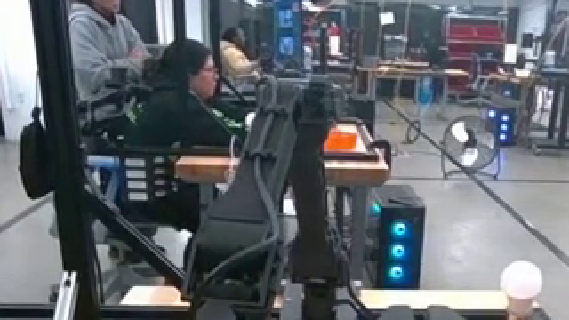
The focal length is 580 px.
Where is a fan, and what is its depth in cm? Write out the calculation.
Position in the image: (468, 141)
Opposite edges: (463, 116), (471, 172)
Apparent size = √((471 - 463)² + (172 - 116)²) = 57 px
Actual size ≈ 54.6 cm
Distance = focal length · actual size / apparent size = 580 · 54.6 / 57 = 555.6 cm
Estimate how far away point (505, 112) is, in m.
5.535
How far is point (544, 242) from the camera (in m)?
4.116
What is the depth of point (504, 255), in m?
3.849
